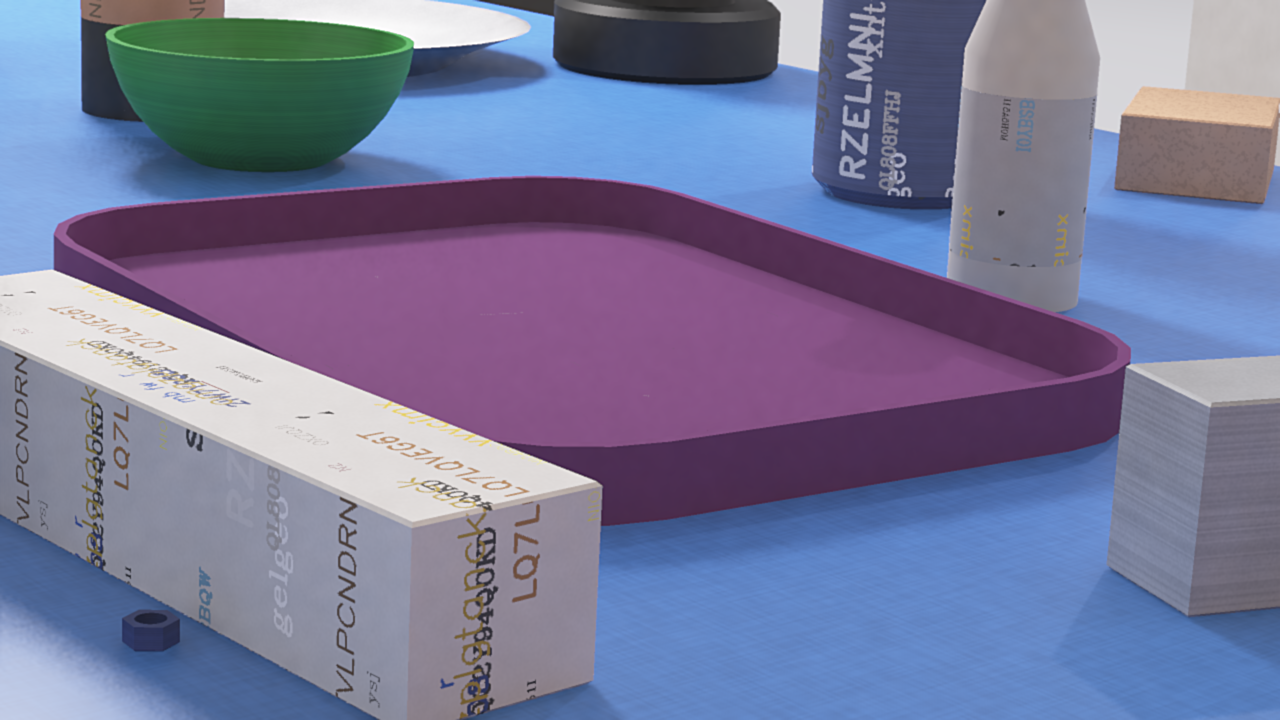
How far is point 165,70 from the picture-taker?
0.936 m

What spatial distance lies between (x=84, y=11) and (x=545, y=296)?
37.2 cm

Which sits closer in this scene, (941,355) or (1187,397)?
(1187,397)

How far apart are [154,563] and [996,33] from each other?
1.219 ft

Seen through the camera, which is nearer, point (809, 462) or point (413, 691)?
point (413, 691)

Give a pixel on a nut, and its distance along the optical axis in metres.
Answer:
(150,630), 0.492 metres

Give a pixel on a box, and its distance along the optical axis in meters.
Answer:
(1198, 144), 1.005 meters

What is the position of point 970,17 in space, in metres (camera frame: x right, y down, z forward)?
(0.122, -0.126, 0.941)

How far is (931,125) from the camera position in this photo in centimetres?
94.7

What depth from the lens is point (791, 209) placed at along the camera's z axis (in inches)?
37.37

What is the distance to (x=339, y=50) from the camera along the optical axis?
1032mm

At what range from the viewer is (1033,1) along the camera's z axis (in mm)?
786

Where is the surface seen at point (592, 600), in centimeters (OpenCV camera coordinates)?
(-0.9, 4.5, 48.3)

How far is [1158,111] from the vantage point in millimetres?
1019

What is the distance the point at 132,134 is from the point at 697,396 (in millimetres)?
431

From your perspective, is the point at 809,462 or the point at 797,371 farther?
the point at 797,371

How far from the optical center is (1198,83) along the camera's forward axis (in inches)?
241.63

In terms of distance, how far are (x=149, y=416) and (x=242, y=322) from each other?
0.224 meters

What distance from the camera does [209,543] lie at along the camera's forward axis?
50.1 cm
